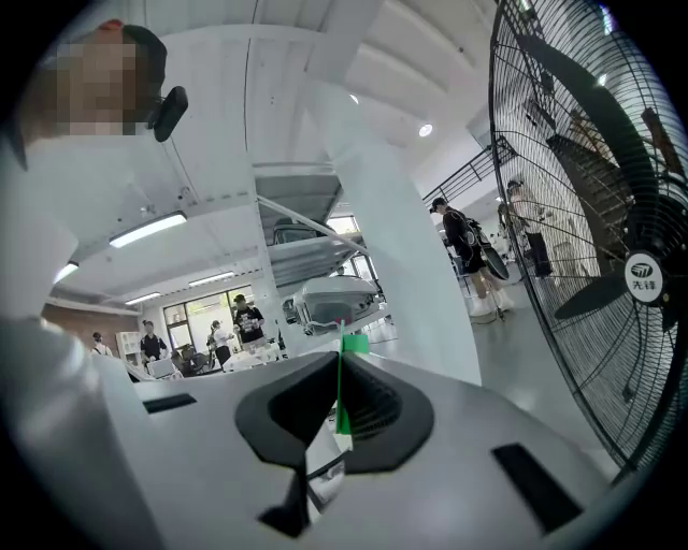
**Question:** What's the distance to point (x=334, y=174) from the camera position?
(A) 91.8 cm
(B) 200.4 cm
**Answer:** (A) 91.8 cm

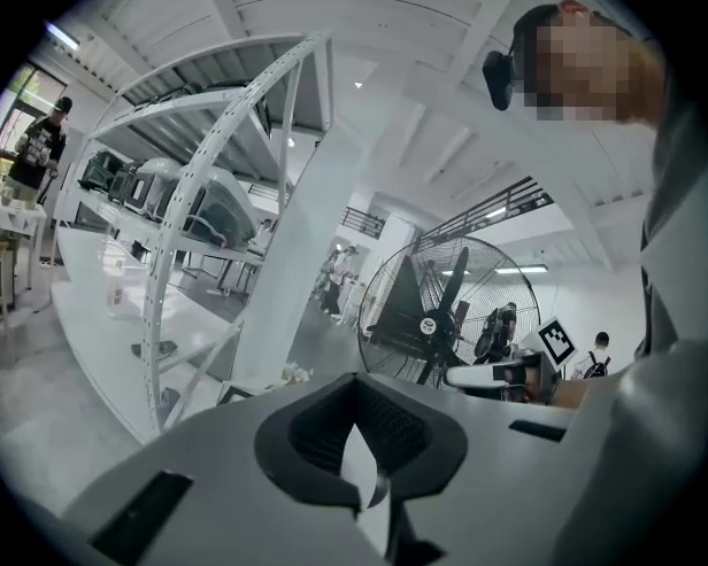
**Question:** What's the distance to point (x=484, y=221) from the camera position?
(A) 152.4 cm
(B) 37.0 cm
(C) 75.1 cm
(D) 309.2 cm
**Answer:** (D) 309.2 cm

